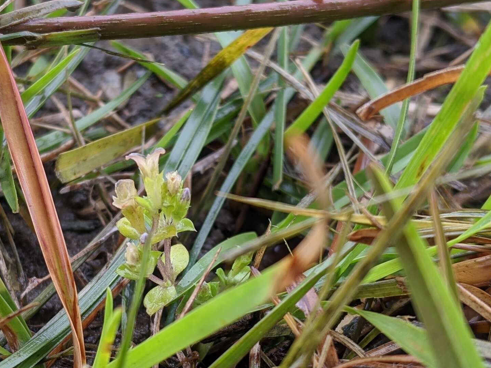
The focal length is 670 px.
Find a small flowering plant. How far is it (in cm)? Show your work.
Position in the image: (161, 224)
Edges: (150, 154), (158, 309)
Apparent size = sqrt((158 - 150)^2 + (309 - 154)^2) = 155 px
Actual size ≈ 3.3 cm
Distance from the camera = focal length * actual size / apparent size = 670 * 3.3 / 155 = 14.3 cm
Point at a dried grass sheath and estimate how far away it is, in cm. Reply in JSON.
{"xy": [32, 183], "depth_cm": 14.7}
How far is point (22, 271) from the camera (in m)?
0.174
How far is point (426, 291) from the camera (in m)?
0.111
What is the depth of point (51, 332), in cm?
14.9
